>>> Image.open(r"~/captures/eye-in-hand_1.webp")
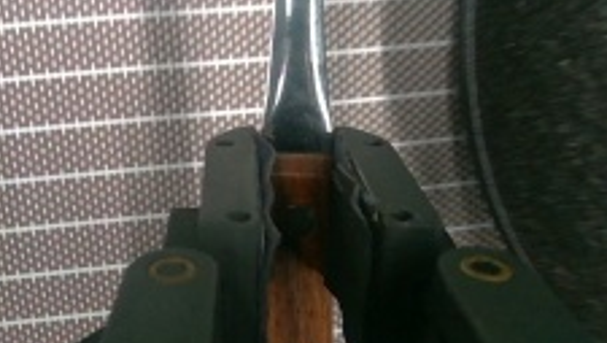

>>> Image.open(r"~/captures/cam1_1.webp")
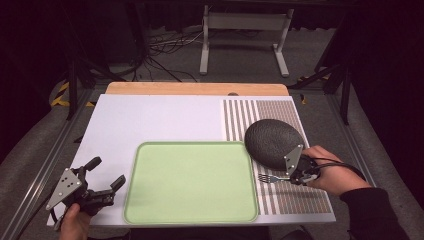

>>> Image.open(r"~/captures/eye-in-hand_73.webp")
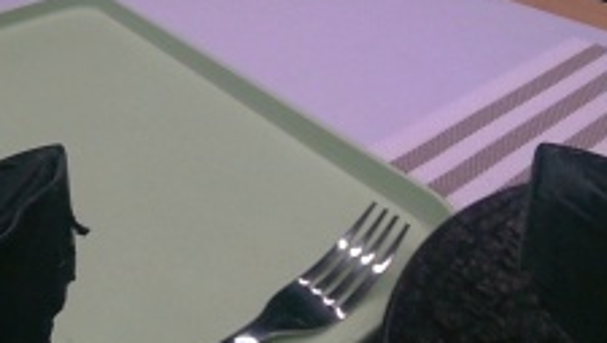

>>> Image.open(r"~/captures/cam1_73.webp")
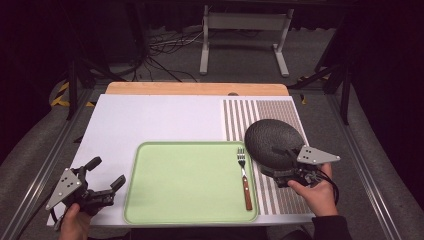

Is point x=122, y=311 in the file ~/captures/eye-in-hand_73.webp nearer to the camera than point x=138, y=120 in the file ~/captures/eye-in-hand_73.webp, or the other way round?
Point x=122, y=311 in the file ~/captures/eye-in-hand_73.webp.
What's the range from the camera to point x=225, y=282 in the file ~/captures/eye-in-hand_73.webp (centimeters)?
Approximately 23.0 cm.
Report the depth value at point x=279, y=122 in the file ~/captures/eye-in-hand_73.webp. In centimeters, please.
Approximately 31.3 cm.
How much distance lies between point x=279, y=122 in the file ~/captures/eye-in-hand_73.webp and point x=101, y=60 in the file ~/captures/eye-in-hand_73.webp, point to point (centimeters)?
Approximately 14.7 cm.
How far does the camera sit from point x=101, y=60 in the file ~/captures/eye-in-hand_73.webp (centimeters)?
Approximately 37.9 cm.
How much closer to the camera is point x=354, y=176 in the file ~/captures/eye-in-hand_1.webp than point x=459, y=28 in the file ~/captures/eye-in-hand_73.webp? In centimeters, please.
33.1 cm.
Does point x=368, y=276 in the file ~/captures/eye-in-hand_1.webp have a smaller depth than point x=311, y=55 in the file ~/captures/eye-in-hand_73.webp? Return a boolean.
True
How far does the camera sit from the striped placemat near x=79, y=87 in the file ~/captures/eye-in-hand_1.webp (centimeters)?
Approximately 14.2 cm.
